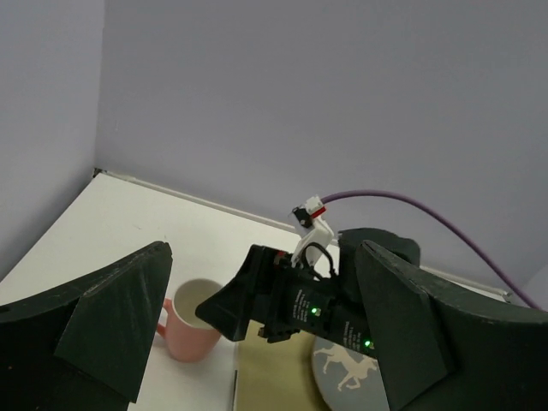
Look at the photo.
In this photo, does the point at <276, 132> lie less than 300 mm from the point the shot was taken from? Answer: No
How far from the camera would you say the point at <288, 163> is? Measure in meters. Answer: I'd estimate 0.740 m.
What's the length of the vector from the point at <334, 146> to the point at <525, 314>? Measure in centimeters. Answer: Approximately 67.3 cm.
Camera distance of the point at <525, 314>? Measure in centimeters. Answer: About 6.6 cm from the camera.
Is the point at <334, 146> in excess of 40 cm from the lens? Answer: Yes
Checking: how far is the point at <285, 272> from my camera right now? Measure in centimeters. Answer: Looks like 35.4 cm.
